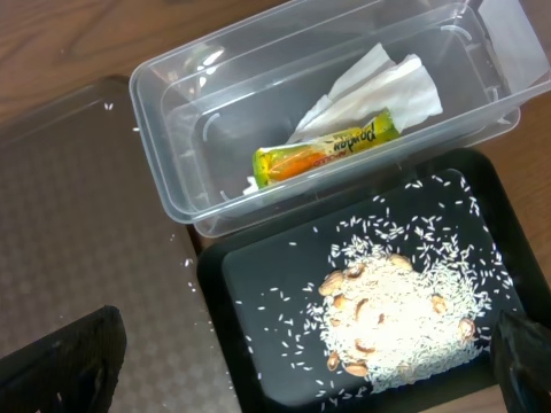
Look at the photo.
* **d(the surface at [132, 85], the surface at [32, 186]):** 0.205 m.
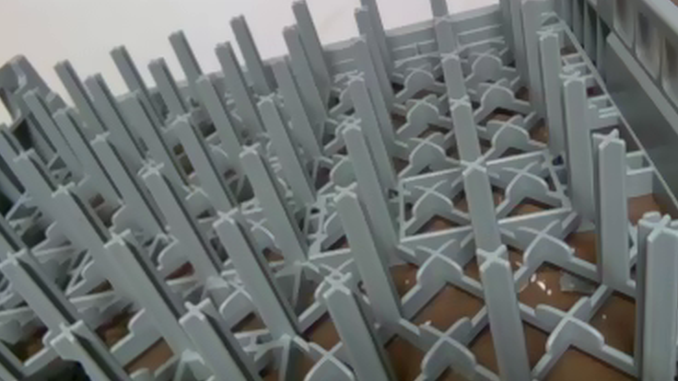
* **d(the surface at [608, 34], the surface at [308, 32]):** 0.238 m.
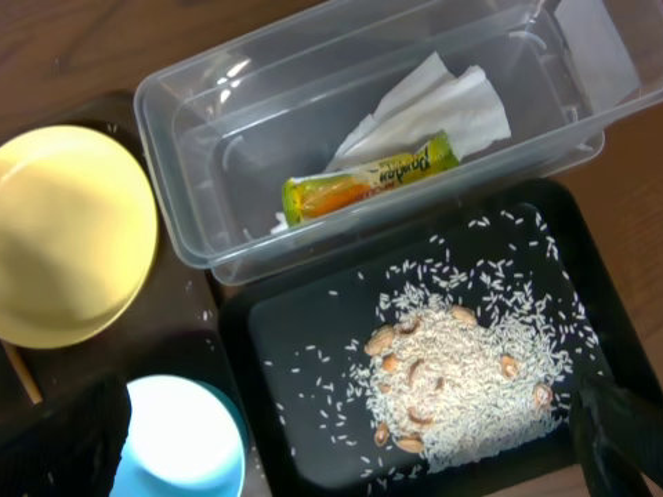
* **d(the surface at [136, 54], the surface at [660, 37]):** 0.402 m.
